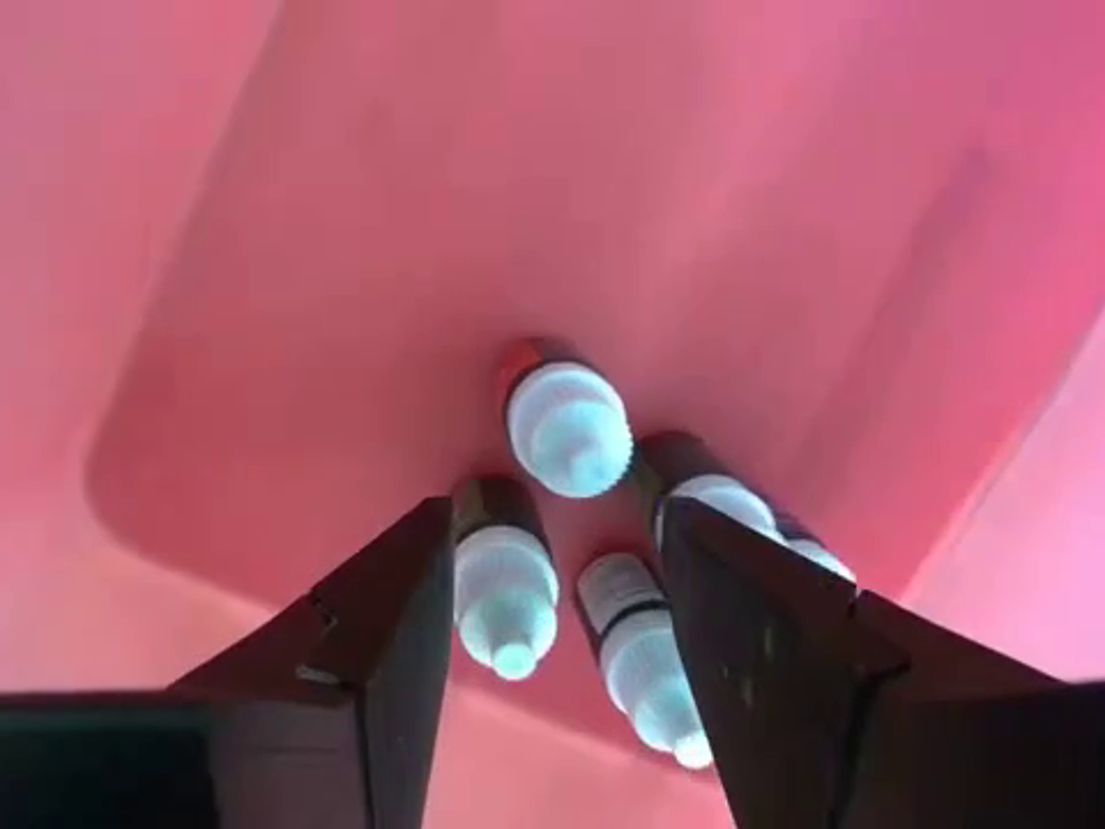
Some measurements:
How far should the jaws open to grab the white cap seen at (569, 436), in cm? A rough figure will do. ~2 centimeters
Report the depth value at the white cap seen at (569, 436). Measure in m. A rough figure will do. ~0.10 meters
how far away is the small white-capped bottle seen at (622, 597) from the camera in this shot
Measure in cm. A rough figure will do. ~14 centimeters
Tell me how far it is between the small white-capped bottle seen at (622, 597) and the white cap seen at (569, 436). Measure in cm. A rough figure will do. ~5 centimeters
